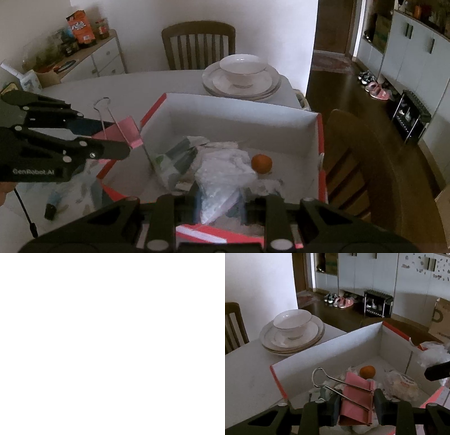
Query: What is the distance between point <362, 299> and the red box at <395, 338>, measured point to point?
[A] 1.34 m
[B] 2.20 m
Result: [B] 2.20 m
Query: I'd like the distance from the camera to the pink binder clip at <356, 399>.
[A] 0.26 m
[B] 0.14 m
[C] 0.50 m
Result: [B] 0.14 m
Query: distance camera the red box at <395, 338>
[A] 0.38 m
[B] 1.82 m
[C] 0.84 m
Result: [A] 0.38 m
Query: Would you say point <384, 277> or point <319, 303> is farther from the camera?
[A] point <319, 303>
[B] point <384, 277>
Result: [A] point <319, 303>
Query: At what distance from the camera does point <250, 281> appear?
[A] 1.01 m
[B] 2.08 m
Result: [A] 1.01 m
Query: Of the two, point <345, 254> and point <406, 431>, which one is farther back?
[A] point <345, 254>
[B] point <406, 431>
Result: [A] point <345, 254>
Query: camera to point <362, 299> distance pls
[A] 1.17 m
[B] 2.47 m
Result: [B] 2.47 m
